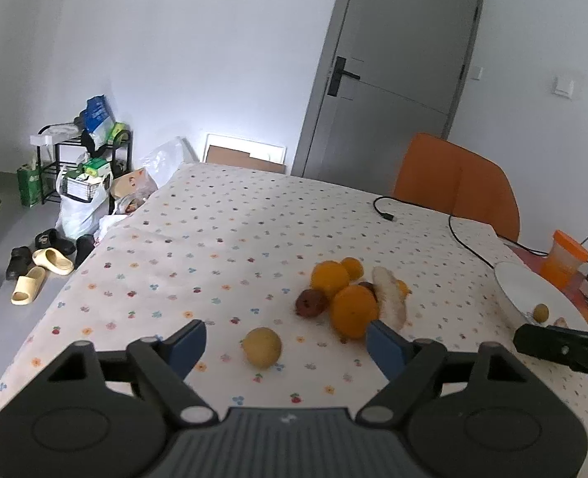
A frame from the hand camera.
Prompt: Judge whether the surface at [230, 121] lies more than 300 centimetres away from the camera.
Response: no

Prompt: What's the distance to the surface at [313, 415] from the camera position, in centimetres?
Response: Somewhere near 5.8 centimetres.

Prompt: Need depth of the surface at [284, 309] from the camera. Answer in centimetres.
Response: Close to 26.0 centimetres.

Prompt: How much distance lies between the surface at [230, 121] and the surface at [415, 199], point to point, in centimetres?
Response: Roughly 123.7 centimetres in a straight line.

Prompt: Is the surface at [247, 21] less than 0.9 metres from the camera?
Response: no

